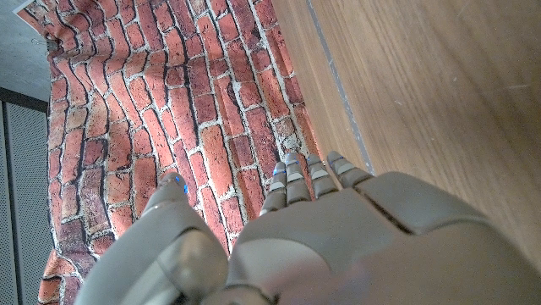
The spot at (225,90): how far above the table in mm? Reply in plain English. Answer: Relative to the table, the height of the spot at (225,90) is 214 mm.
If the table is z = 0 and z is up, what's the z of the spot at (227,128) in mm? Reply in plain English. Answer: Measured up from the table, the spot at (227,128) is at 233 mm.
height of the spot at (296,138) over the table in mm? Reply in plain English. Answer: Relative to the table, the height of the spot at (296,138) is 53 mm.
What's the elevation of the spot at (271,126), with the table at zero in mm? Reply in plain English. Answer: The spot at (271,126) is 111 mm above the table.
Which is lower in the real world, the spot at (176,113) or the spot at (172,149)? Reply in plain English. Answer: The one that's lower is the spot at (176,113).
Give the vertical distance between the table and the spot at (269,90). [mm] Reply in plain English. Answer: Relative to the table, the height of the spot at (269,90) is 85 mm.
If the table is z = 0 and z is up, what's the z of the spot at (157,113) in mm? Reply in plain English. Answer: The spot at (157,113) is 440 mm above the table.
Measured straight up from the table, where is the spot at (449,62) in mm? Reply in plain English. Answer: The spot at (449,62) is 0 mm above the table.
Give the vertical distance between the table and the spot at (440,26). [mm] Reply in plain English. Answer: Measured up from the table, the spot at (440,26) is at 0 mm.
